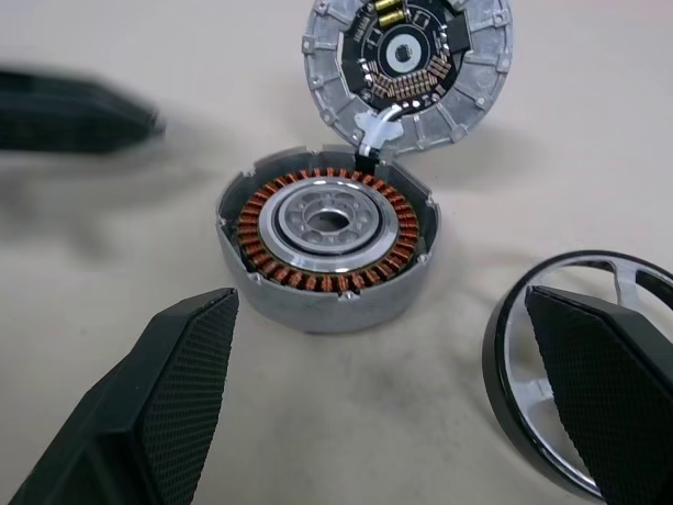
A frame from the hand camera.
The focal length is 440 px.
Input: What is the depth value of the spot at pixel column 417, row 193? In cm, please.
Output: 19.3
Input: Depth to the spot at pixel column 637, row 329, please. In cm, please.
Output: 7.3
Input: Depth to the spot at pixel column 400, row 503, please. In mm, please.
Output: 131
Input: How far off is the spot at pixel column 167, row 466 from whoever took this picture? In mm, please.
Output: 63
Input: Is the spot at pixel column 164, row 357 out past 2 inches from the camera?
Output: Yes
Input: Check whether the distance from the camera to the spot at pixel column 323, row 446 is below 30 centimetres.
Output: Yes
